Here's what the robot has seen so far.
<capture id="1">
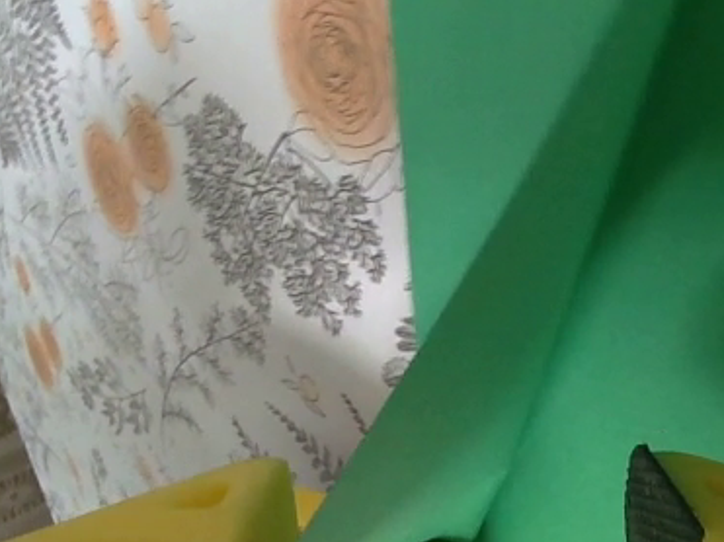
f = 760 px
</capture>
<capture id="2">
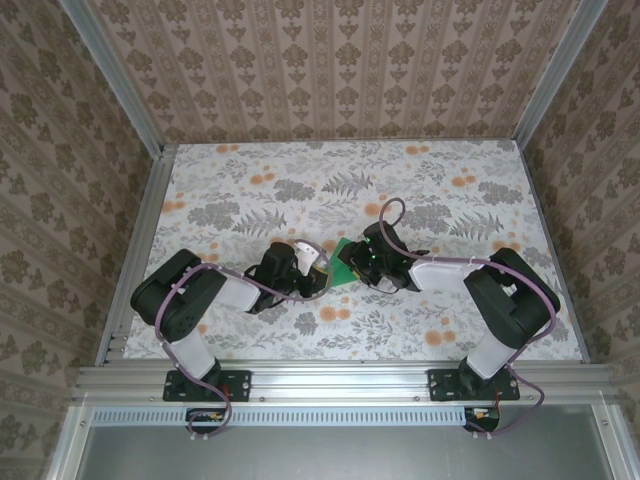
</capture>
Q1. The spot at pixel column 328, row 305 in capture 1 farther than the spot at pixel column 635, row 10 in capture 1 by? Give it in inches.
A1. Just about 3.4 in.

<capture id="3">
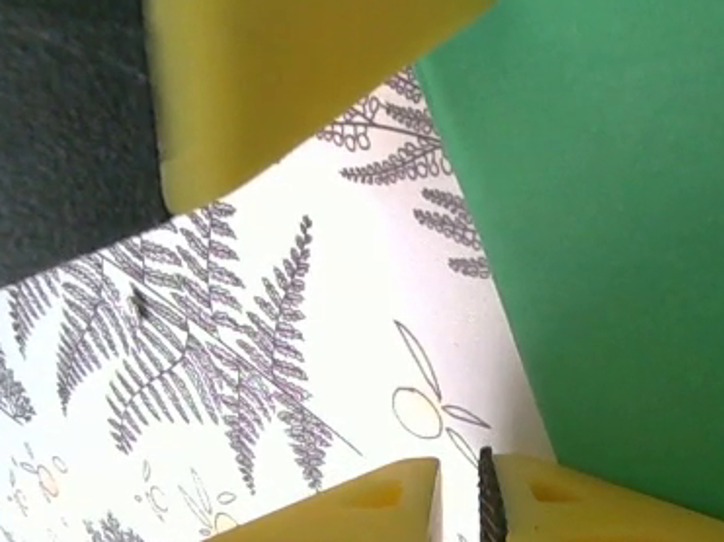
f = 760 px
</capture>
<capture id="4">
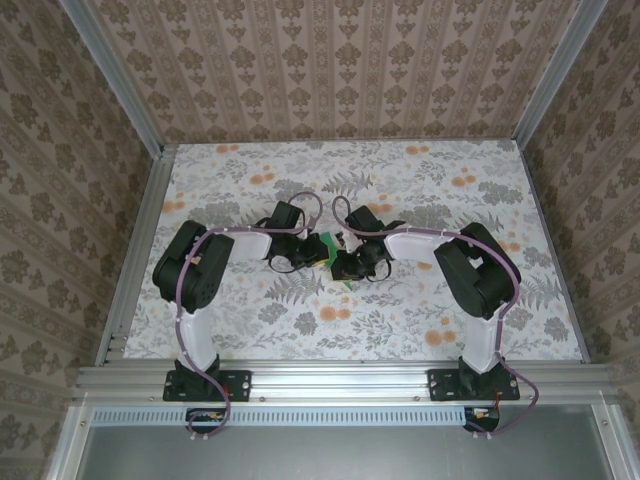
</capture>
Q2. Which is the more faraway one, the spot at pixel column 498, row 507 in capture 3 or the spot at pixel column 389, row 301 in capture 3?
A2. The spot at pixel column 389, row 301 in capture 3 is the more distant one.

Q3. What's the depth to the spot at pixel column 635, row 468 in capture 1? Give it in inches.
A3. Approximately 3.5 in.

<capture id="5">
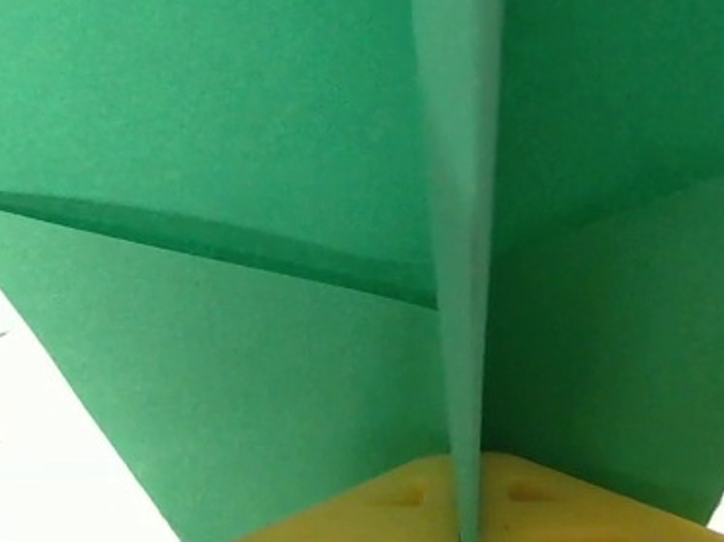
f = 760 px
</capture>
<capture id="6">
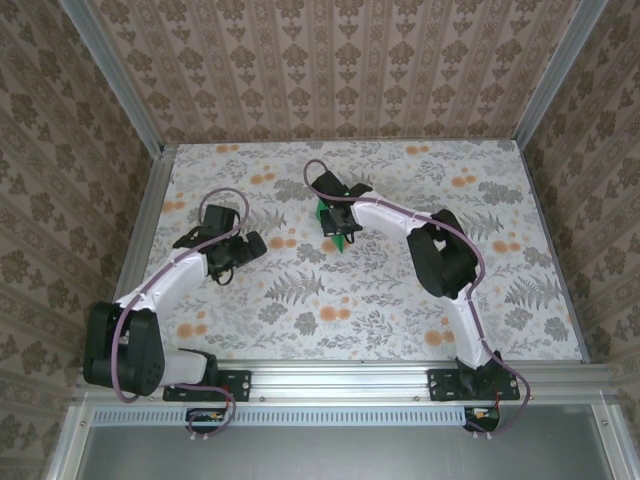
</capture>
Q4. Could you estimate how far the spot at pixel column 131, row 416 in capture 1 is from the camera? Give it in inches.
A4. 13.4 in or so.

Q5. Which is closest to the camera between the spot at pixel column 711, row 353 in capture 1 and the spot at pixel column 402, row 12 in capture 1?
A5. The spot at pixel column 711, row 353 in capture 1 is closer to the camera.

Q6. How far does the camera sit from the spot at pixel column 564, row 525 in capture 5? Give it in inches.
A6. The spot at pixel column 564, row 525 in capture 5 sits about 2.8 in away.

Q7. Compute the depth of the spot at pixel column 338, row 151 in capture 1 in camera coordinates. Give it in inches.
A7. Looks like 6.2 in.

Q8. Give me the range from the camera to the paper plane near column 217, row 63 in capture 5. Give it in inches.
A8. About 3.0 in.

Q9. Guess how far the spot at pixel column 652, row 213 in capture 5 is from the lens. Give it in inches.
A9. It's about 3.1 in away.

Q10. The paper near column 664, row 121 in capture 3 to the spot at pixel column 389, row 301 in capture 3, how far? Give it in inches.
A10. 1.9 in or so.

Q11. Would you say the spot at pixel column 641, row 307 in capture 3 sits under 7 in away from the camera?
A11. yes

